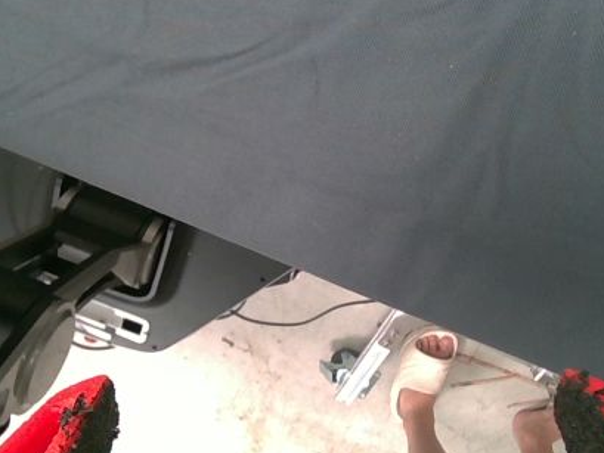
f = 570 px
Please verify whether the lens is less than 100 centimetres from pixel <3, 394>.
yes
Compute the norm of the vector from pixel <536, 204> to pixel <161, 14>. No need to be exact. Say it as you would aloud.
nineteen centimetres
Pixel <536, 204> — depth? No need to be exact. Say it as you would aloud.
twenty-seven centimetres
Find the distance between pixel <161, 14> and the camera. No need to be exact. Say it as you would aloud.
twenty-five centimetres
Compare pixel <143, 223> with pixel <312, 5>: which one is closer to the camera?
pixel <312, 5>
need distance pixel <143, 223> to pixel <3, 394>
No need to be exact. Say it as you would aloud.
forty-six centimetres
